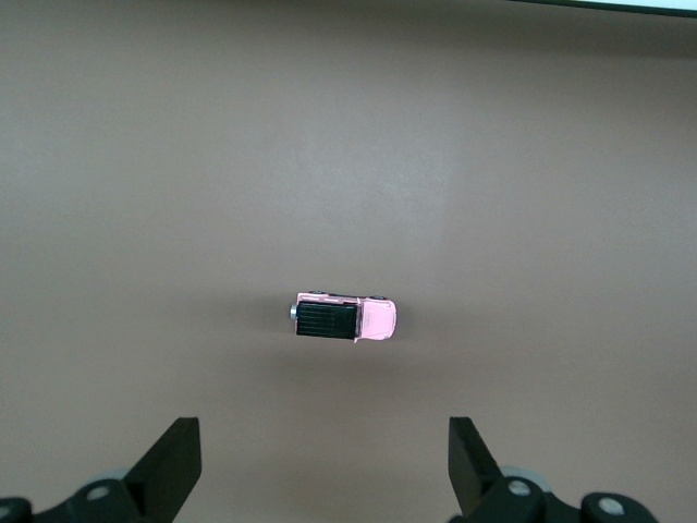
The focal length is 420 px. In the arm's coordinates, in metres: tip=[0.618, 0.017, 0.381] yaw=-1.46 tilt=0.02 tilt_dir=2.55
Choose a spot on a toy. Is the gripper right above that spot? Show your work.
Toy: pixel (322, 315)
Going straight down, the gripper lands at: (349, 282)
Offset right in the image ≈ -0.031 m
Offset up in the image ≈ -0.032 m
Image right, in the arm's axes = (cos(yaw), sin(yaw)) = (cos(-1.46), sin(-1.46)) = (0.111, -0.994)
Image up, in the arm's axes = (-sin(yaw), cos(yaw)) = (0.994, 0.111)
Move = offset right * image right + offset up * image up = -0.031 * (0.111, -0.994) + (-0.032) * (0.994, 0.111) = (-0.035, 0.027) m
New position = tip + move = (0.618, 0.017) + (-0.035, 0.027) = (0.583, 0.044) m
Distance to move = sqrt((-0.035)^2 + 0.027^2) = 0.044 m
Lined up (within 0.02 m)? 0.044 >= 0.02, so no
